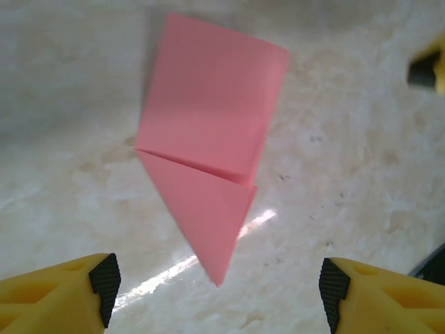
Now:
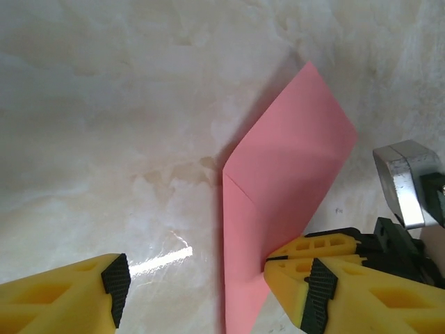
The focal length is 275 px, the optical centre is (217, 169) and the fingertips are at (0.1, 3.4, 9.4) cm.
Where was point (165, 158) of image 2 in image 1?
[91, 150]
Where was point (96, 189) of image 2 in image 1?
[45, 187]
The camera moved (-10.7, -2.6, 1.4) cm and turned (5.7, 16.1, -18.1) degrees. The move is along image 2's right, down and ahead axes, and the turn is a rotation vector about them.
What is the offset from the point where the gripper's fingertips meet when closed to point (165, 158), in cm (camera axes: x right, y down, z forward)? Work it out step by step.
In image 1: (91, 150)
Lens distortion: small
With the camera's turn undone = (91, 150) rotated by (-5.7, -16.1, 18.1) degrees = (-5, 117)
Shift in x = -5 - 165 = -170 px
Pixels from centre = -5 - 217 = -222 px
Depth = (focal length × move right - pixels from centre × move ahead) / shift = (275 × (-10.7) - (-222) × 1.4) / (-170) = (-2942.5 - (-310.8)) / (-170) = -2631.7 / (-170) = 15.5 cm
Right of the camera = (x - centre x) × depth / focal length = (165 - 217) × 15.5 / 275 = -2.9 cm
Down from the camera = (y - centre y) × depth / focal length = (158 - 169) × 15.5 / 275 = -0.6 cm
From the fingertips = (right, down, depth) - fingertips = (-2.9, -0.6, 15.5) - (0.1, 3.4, 9.4) = (-3.0, -4.0, 6.1) cm
Between the fingers? no
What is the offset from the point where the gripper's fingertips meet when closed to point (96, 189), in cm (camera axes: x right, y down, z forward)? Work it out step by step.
In image 1: (45, 187)
Lens distortion: small
With the camera's turn undone = (45, 187) rotated by (-5.7, -16.1, 18.1) degrees = (-90, 139)
Shift in x = -90 - 96 = -186 px
Pixels from centre = -90 - 217 = -307 px
Depth = (focal length × move right - pixels from centre × move ahead) / shift = (275 × (-10.7) - (-307) × 1.4) / (-186) = (-2942.5 - (-429.8)) / (-186) = -2512.7 / (-186) = 13.5 cm
Right of the camera = (x - centre x) × depth / focal length = (96 - 217) × 13.5 / 275 = -5.9 cm
Down from the camera = (y - centre y) × depth / focal length = (189 - 169) × 13.5 / 275 = 1.0 cm
From the fingertips = (right, down, depth) - fingertips = (-5.9, 1.0, 13.5) - (0.1, 3.4, 9.4) = (-6.0, -2.4, 4.1) cm
Between the fingers? no
